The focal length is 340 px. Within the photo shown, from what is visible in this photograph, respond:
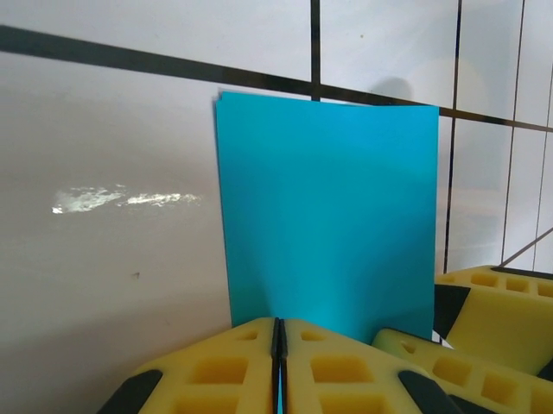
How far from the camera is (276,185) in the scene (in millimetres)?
92

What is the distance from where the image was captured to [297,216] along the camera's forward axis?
0.098 meters

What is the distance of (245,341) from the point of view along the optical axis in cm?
7.5

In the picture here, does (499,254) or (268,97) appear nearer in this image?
(268,97)

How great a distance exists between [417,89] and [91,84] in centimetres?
12.3

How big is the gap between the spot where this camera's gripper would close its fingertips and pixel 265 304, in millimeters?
9

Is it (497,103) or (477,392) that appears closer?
(477,392)

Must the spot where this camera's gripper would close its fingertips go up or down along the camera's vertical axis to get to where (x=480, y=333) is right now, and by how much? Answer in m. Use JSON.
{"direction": "down", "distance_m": 0.019}

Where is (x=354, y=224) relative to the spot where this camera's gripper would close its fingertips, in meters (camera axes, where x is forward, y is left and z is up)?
(0.019, -0.025, 0.029)

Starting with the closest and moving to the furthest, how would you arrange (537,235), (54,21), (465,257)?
(54,21) → (465,257) → (537,235)

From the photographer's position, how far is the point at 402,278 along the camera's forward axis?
129 mm

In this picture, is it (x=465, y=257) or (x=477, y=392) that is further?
(x=465, y=257)

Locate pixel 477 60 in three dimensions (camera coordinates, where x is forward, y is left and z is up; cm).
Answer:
(17.8, -10.6, 7.8)

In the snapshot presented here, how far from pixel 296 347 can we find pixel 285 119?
2.25 inches

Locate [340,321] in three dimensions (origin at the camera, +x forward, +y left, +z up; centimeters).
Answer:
(11.4, -2.2, -3.8)

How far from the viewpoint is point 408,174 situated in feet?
0.398

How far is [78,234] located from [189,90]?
0.037m

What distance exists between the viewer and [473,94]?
0.178 m

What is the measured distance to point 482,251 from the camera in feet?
0.698

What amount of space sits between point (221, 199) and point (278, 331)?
36mm

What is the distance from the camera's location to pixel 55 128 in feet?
0.192

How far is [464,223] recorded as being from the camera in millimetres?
188

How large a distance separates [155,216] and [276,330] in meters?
0.040

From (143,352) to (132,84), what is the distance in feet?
0.182

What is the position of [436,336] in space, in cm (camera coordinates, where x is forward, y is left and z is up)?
(17.0, -8.1, -6.4)

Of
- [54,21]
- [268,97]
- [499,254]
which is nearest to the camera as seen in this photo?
[54,21]

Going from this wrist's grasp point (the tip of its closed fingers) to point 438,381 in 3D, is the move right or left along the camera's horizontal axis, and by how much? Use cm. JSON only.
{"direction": "right", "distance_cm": 4.8}
